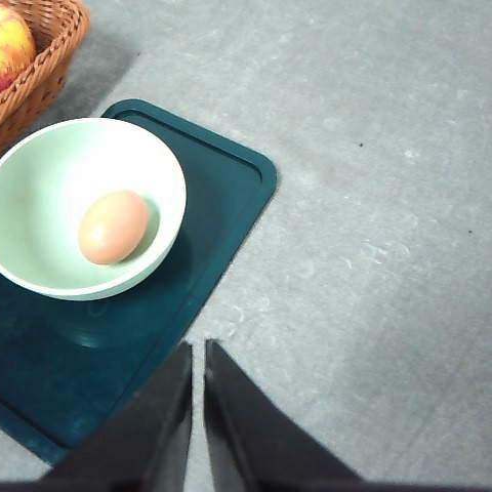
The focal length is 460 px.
Splitting the image down the middle, would the right piece hold more or less of the bowl at (45, 185) than the left piece?
Answer: less
Would the pinkish-tan egg at (113, 227) slide through a gap that the bowl at (45, 185) only barely fits through?
Answer: yes
